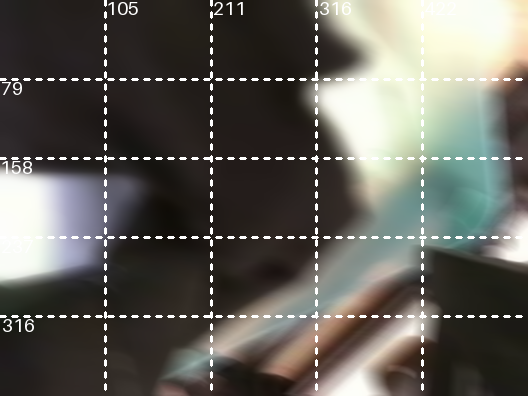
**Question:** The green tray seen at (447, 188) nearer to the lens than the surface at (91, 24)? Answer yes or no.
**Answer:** no

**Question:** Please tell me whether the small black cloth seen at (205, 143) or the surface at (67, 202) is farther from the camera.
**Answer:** The surface at (67, 202) is further away.

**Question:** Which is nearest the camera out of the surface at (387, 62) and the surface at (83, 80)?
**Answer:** The surface at (83, 80) is closest.

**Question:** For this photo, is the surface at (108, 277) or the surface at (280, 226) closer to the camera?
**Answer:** The surface at (108, 277), by the look of it.

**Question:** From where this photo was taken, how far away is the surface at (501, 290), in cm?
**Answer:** Roughly 6.6 centimetres from the viewpoint.

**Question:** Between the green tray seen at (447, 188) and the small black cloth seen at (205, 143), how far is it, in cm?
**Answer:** Roughly 13.0 centimetres.

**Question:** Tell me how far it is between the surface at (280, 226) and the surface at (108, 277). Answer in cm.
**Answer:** Around 8.1 centimetres.

